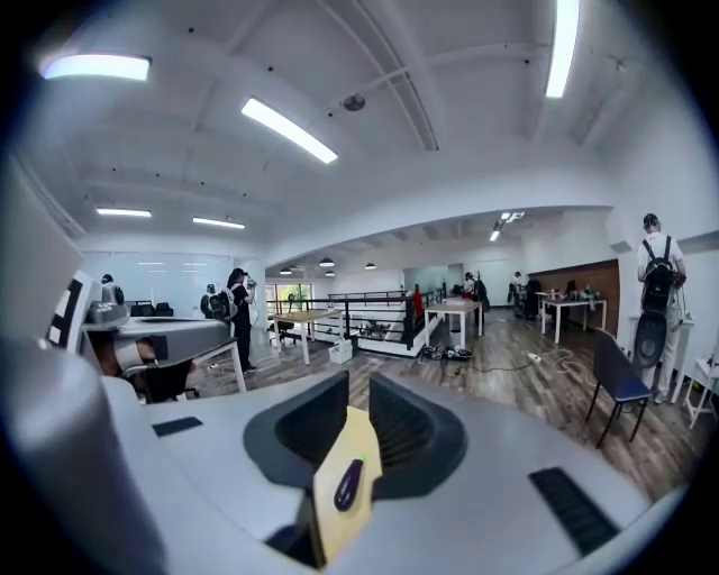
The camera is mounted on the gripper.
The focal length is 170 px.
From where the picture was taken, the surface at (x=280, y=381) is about 2.07 m away.
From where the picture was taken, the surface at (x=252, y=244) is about 4.88 m away.
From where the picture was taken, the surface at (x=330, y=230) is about 3.62 m away.
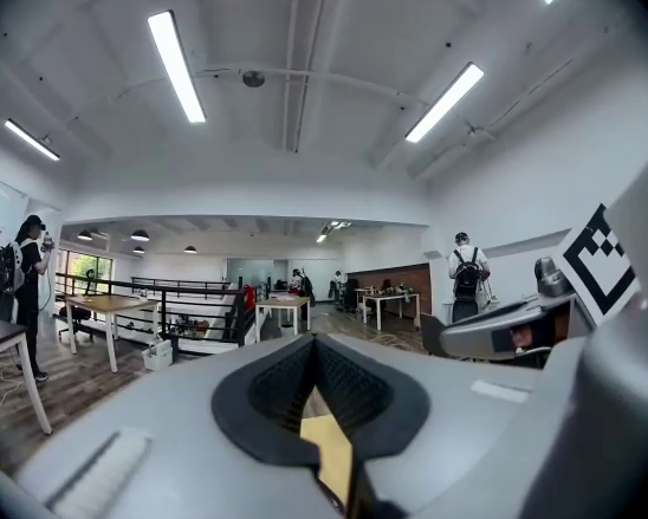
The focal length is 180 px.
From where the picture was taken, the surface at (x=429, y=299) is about 3.87 m away.
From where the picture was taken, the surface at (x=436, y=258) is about 3.50 m away.
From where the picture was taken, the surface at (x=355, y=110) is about 2.18 m away.
